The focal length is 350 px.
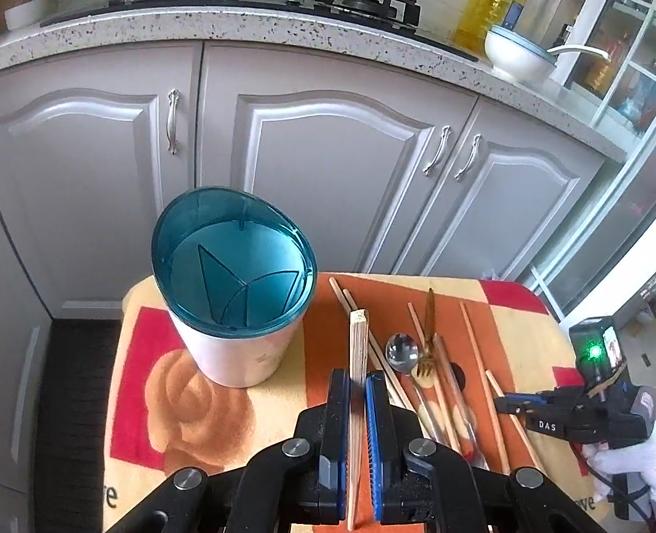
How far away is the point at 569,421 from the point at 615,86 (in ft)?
3.012

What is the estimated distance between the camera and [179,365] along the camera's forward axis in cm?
30.2

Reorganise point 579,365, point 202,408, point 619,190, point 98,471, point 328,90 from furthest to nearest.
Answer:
point 619,190 → point 98,471 → point 328,90 → point 202,408 → point 579,365

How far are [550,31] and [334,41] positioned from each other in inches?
39.73

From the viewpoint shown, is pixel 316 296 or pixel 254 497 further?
pixel 316 296

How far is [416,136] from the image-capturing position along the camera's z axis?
561 mm

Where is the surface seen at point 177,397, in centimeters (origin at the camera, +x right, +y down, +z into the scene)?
(-14.0, 11.6, 28.0)

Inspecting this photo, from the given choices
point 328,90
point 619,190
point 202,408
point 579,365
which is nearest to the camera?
point 579,365

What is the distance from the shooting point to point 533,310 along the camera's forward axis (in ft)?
1.541

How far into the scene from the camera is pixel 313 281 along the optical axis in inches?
10.06

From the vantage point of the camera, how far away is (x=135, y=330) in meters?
0.314

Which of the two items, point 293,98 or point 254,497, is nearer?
point 254,497

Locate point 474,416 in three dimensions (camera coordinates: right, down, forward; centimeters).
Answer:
(15.8, 16.1, 32.7)

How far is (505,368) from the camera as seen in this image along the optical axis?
0.380m

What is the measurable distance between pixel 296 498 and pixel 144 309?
32.9 cm

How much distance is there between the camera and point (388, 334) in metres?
0.381

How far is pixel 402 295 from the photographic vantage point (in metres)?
0.427

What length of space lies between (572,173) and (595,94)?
0.357 m

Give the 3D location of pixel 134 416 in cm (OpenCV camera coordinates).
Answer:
(-17.7, 12.9, 25.6)

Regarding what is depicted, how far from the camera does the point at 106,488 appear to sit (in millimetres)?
203

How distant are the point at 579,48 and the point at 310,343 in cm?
62.9

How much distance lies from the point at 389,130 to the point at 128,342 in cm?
49.2

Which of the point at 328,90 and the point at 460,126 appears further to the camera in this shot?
the point at 460,126
